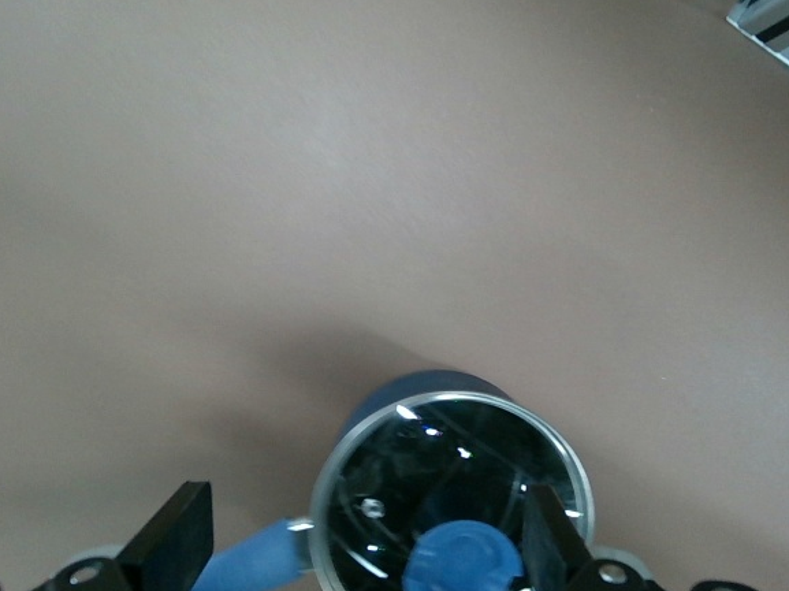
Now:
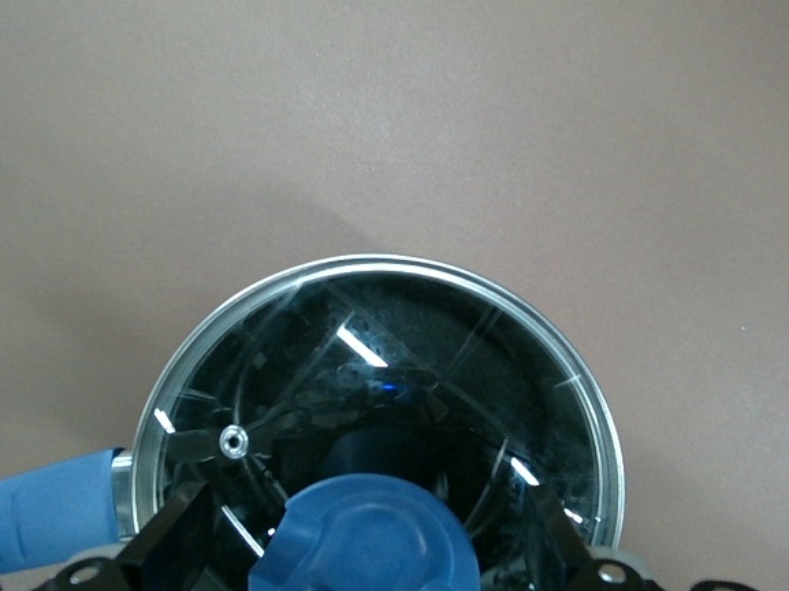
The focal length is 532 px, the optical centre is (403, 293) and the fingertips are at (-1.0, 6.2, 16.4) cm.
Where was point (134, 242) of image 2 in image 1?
[256, 374]
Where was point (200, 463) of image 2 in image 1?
[348, 521]
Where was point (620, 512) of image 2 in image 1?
[589, 507]
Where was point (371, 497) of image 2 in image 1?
[459, 531]
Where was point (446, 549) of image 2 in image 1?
[501, 551]
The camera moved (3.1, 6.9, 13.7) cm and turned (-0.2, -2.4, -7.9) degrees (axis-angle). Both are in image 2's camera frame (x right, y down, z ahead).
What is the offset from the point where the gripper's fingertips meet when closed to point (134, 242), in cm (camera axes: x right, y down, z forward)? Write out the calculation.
In image 1: (256, 374)
Lens distortion: small
Corrected for the turn = (256, 374) rotated by (0.2, 2.4, 7.9) degrees = (270, 352)
Shift in x = 270 - 134 = 136 px
Pixels from centre = 270 - 403 = -133 px
Depth = (focal length × move right - pixels from centre × move ahead) / shift = (532 × 3.1 - (-133) × 13.7) / 136 = (1649.2 - (-1822.1)) / 136 = 3471.3 / 136 = 25.5 cm
Right of the camera = (x - centre x) × depth / focal length = (134 - 403) × 25.5 / 532 = -12.9 cm
Down from the camera = (y - centre y) × depth / focal length = (242 - 293) × 25.5 / 532 = -2.4 cm
From the fingertips = (right, down, depth) - fingertips = (-12.9, -2.4, 25.5) - (-1.0, 6.2, 16.4) = (-11.9, -8.6, 9.1) cm
Is that point where the fingertips would close? no
